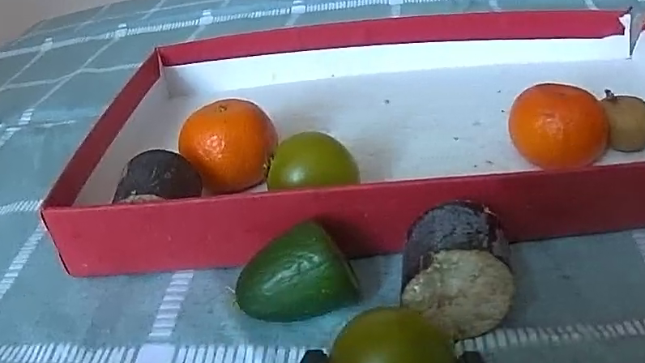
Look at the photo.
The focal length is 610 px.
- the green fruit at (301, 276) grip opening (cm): 2.7
